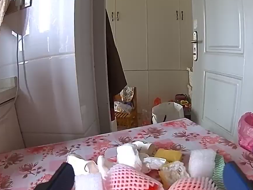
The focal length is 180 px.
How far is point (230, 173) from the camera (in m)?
0.101
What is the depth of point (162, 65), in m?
2.323
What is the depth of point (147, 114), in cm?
201.5
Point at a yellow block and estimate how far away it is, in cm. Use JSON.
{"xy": [168, 155], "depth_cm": 45.7}
